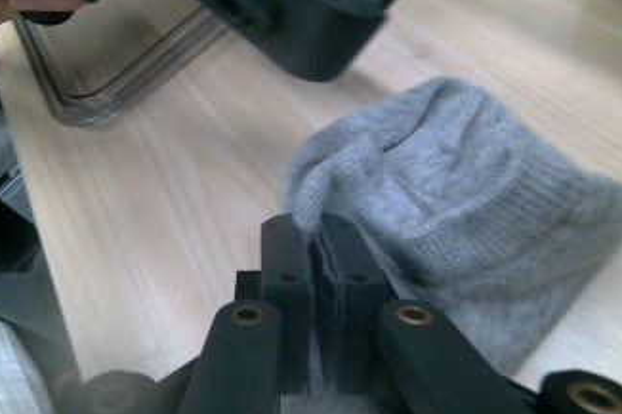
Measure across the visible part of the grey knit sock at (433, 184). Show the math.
Actual span ≈ 6.4 cm
Endpoints: (342, 120), (581, 288)
Span in pixels = √((581 - 342)² + (288 - 120)²) = 292 px
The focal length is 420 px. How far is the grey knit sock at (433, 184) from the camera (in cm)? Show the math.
Depth = focal length × actual span / span in pixels = 420 × 6.4 / 292 = 9.2 cm
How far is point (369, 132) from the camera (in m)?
0.105
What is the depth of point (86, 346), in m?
0.137
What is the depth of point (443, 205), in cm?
9.1
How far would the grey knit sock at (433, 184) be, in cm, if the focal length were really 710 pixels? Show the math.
Depth = focal length × actual span / span in pixels = 710 × 6.4 / 292 = 15.6 cm
